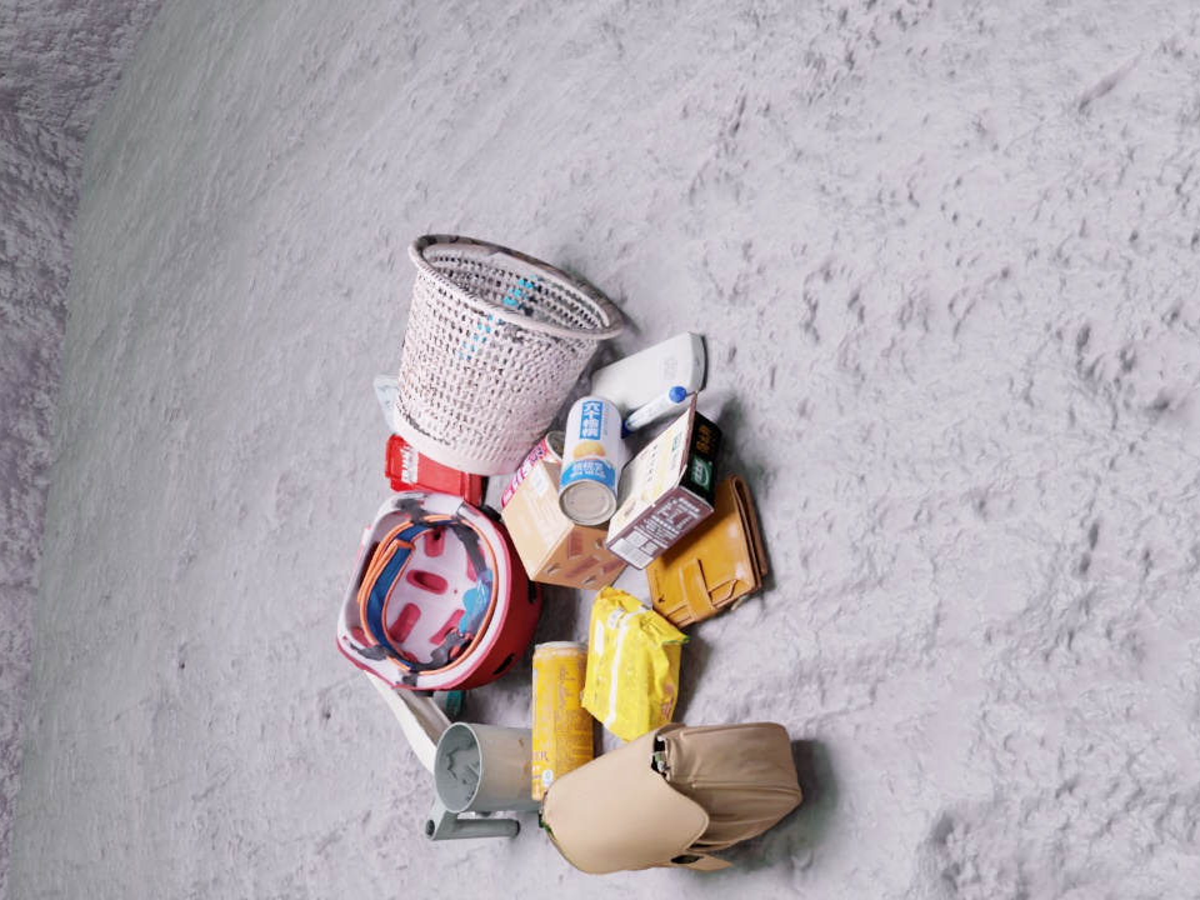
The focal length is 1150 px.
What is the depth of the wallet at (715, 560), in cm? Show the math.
Endpoints: (752, 495), (653, 607)
Real span ≈ 13.2 cm
Span in pixels = √((752 - 653)² + (607 - 495)²) = 149 px
Distance from the camera = focal length × real span / span in pixels = 1150 × 13.2 / 149 = 101.9 cm
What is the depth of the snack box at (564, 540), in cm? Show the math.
Endpoints: (530, 471), (612, 584)
Real span ≈ 13.5 cm
Span in pixels = √((612 - 530)² + (584 - 471)²) = 140 px
Distance from the camera = focal length × real span / span in pixels = 1150 × 13.5 / 140 = 110.9 cm
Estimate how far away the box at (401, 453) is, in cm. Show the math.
Endpoints: (374, 380), (482, 503)
Real span ≈ 19.7 cm
Span in pixels = √((482 - 374)² + (503 - 380)²) = 164 px
Distance from the camera = focal length × real span / span in pixels = 1150 × 19.7 / 164 = 138.1 cm
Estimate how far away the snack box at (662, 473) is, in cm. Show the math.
Endpoints: (606, 547), (721, 434)
Real span ≈ 14.3 cm
Span in pixels = √((721 - 606)² + (547 - 434)²) = 161 px
Distance from the camera = focal length × real span / span in pixels = 1150 × 14.3 / 161 = 102.1 cm
